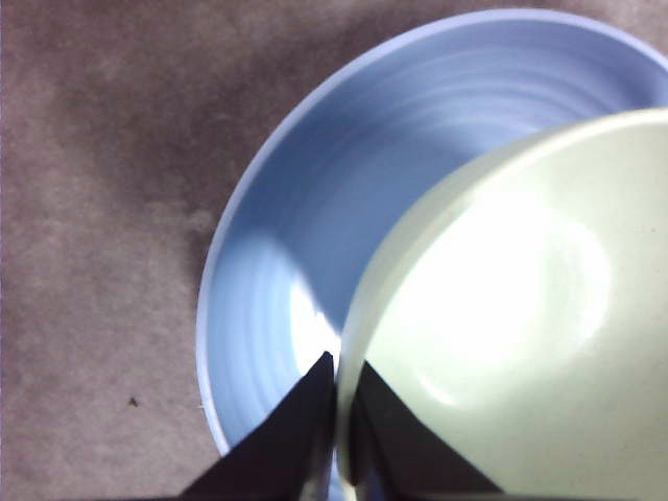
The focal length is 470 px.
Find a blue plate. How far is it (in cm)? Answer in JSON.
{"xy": [464, 84], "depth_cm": 15.7}
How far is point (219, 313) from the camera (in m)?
0.151
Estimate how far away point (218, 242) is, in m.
0.142
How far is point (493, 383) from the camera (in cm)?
17.0
